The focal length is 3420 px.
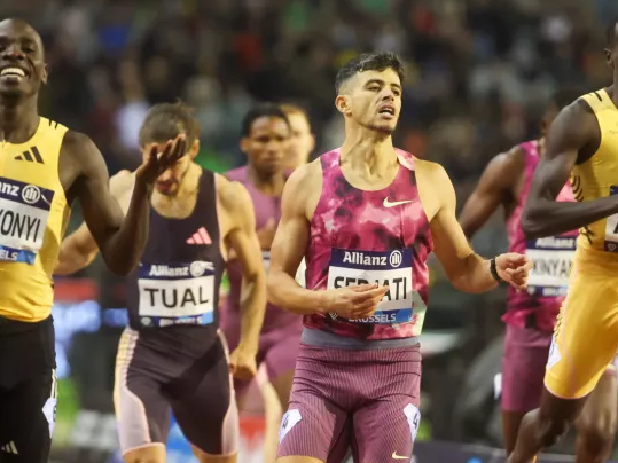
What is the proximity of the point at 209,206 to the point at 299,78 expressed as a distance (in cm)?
3478

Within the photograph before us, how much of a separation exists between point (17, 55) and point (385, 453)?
2340 mm

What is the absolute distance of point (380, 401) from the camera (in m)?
15.1

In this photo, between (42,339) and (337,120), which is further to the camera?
(337,120)

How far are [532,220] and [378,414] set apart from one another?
129 centimetres

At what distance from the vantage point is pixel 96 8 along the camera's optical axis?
2191 inches

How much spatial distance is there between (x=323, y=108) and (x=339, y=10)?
247 inches

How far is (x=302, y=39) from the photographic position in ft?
181

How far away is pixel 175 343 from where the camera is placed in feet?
60.8

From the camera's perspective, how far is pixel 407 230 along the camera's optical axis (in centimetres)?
1506

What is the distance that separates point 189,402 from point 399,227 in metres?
3.86

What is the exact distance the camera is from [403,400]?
15.1 m

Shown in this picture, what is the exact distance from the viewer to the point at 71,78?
168ft

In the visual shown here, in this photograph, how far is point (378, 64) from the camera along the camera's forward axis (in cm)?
1523

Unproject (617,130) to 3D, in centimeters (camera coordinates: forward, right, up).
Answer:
(1602, 144, 47)

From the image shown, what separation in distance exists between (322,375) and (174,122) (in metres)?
3.27

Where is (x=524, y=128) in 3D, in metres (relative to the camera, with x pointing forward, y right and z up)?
(53.70, 3.38, 1.61)

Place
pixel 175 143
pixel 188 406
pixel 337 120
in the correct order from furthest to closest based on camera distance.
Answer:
pixel 337 120 > pixel 188 406 > pixel 175 143

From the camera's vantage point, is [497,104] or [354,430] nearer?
[354,430]

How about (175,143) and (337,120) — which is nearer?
(175,143)

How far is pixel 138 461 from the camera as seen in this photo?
17.5 m

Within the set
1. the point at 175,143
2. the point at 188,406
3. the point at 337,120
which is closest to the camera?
the point at 175,143

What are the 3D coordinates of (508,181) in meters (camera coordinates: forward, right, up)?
(19.76, 1.15, 0.29)
